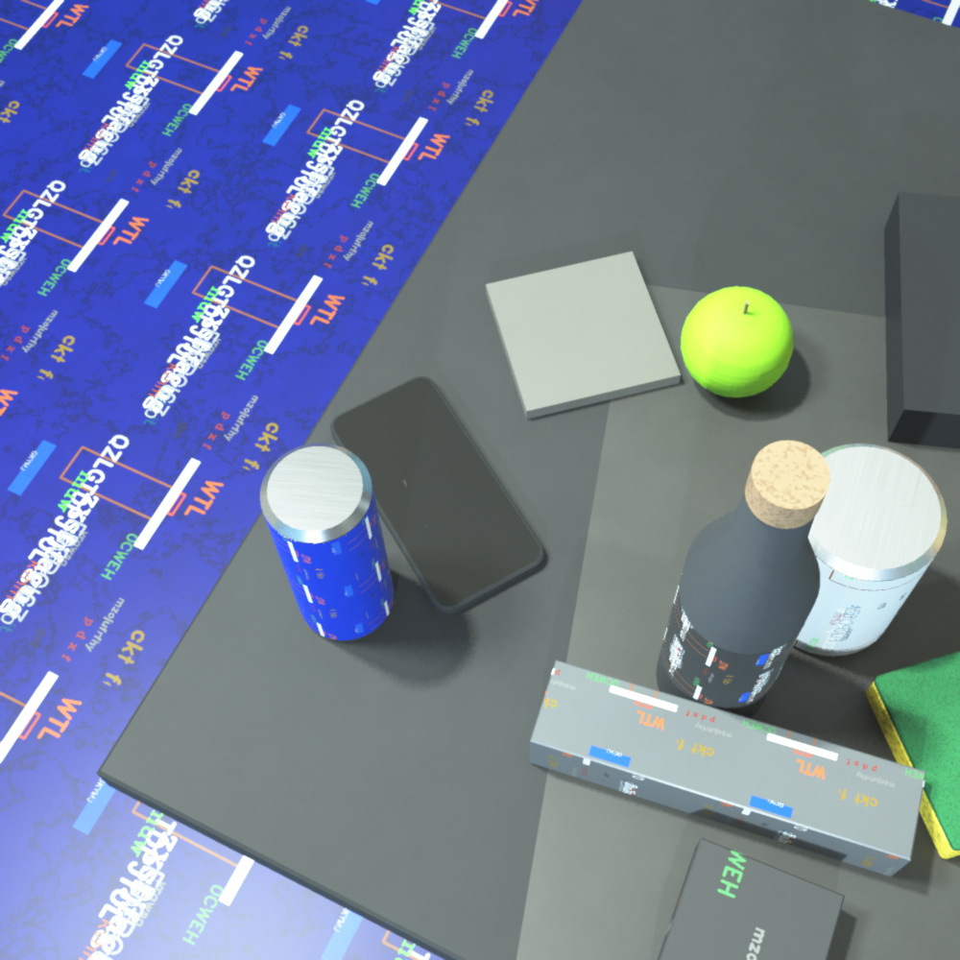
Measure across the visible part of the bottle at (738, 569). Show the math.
True size: about 5.9 cm
Opposite edges: (688, 554), (818, 593)
Apparent size = sqrt((818 - 688)^2 + (593 - 554)^2) = 136 px
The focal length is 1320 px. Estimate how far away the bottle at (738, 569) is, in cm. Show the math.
Depth = focal length * true size / apparent size = 1320 * 5.9 / 136 = 57.3 cm
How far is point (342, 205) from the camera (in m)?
1.97
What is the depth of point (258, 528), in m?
0.76
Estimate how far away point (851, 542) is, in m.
0.62
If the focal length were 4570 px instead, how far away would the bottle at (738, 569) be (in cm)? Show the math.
Depth = focal length * true size / apparent size = 4570 * 5.9 / 136 = 198.3 cm
